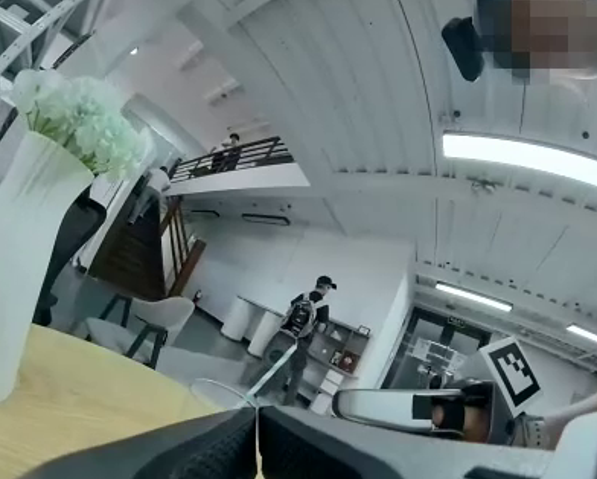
Work out how far the point at x=121, y=258 is from the camera's viewpoint. Use meters. A rough figure will do. Tell me briefly.
Answer:
3.1 m or so.
Measure the straight-line distance from the point at x=466, y=260 to the point at x=76, y=217. Use meters. A rough figure will do. Tell me briefly.
Answer:
Straight line: 4.3 m.
How far is the point at x=76, y=217 from where the picture was taken? Use meters. A rough figure will do. Tell me briefly.
Answer:
It's 0.7 m away.
distance from camera to the point at x=250, y=148? Use meters. A rough figure will do. Tell me briefly.
Answer:
It's roughly 4.9 m from the lens.
At what distance from the camera does the point at x=137, y=115 appear? Use meters. A rough figure will do. Tell me briefly.
Answer:
Maybe 5.7 m.
Pick the nearer of the point at x=466, y=260 and the point at x=408, y=340. Tell me briefly.
Answer:
the point at x=466, y=260
So how far away from us is the point at x=393, y=205 in this picture? Use meters. A rough figure will do. Tell me briefly.
Answer:
The point at x=393, y=205 sits about 3.1 m away.
Can you estimate how far the point at x=250, y=148 is from the point at x=408, y=340? Use meters. A rough figure will do. Tell me briefly.
Answer:
Roughly 5.5 m.
